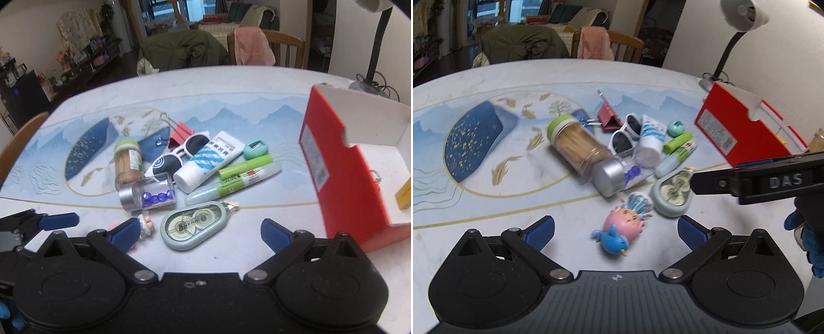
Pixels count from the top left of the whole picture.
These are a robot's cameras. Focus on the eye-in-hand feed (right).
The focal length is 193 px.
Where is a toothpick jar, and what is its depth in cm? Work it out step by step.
Pixel: (577, 144)
Edge pixels: (563, 158), (588, 131)
Size in the image = sqrt((588 - 563)**2 + (158 - 131)**2) = 37 px
True size ~ 4.3 cm
Distance from the camera = focal length * true size / size in the image = 193 * 4.3 / 37 = 22.4 cm
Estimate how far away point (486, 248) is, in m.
0.068
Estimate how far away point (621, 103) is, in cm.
37.8
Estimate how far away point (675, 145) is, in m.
0.294
